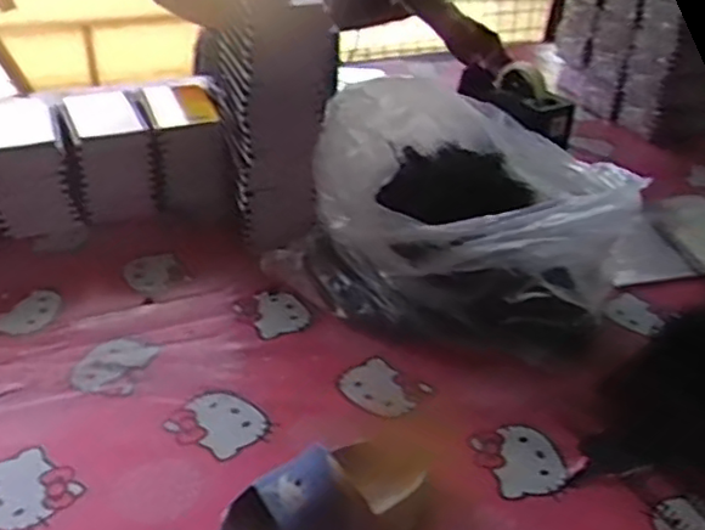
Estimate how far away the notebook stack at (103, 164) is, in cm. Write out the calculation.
Endpoints: (100, 90), (128, 219)
True size ≈ 16.8 cm
Size in pixels = sqrt((128 - 100)^2 + (219 - 90)^2) = 132 px
Focal length ≈ 760 px
Distance from the camera = focal length * true size / size in pixels = 760 * 16.8 / 132 = 96.7 cm
